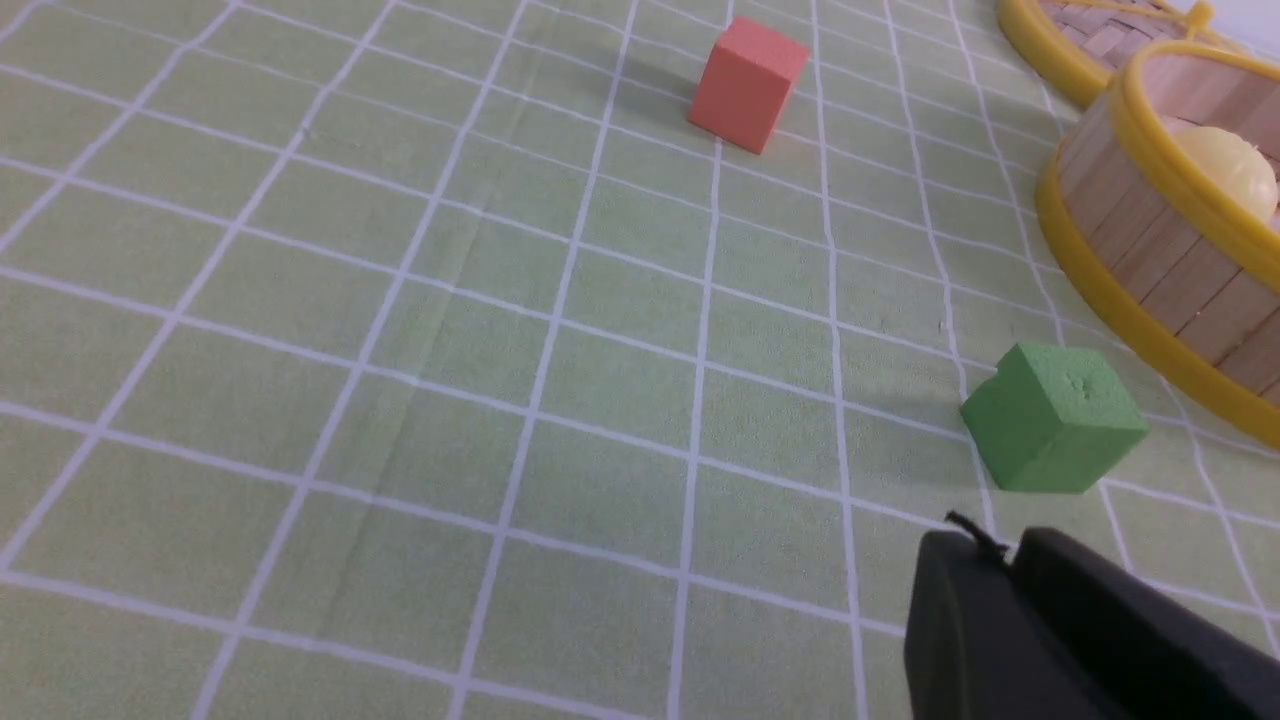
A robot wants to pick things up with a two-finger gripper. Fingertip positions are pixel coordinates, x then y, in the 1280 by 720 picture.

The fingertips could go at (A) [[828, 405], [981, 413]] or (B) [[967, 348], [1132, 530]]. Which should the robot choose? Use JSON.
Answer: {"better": "B", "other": "finger_hits_object"}

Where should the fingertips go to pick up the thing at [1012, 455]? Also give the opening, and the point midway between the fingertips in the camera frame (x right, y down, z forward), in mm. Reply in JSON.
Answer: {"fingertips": [[950, 376], [1120, 501]], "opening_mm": 64, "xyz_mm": [127, 22, 297]}

